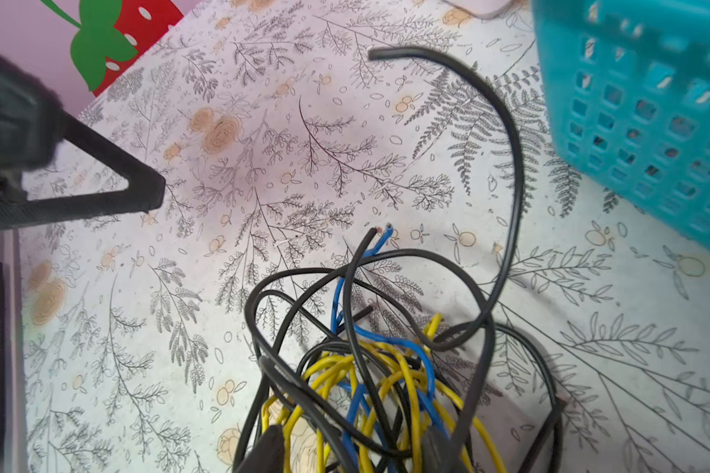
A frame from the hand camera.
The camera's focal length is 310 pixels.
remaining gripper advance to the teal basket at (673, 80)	0.031 m
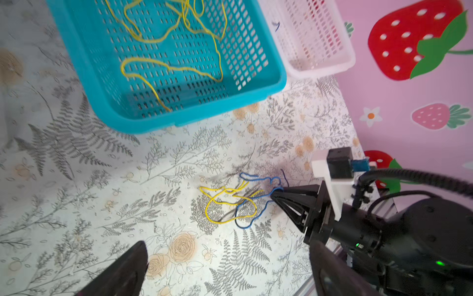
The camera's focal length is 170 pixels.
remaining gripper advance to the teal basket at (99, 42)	0.230 m
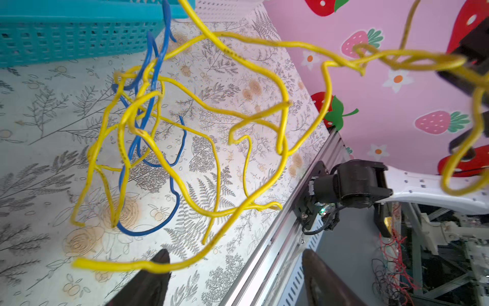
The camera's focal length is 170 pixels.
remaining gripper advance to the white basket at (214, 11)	0.352 m
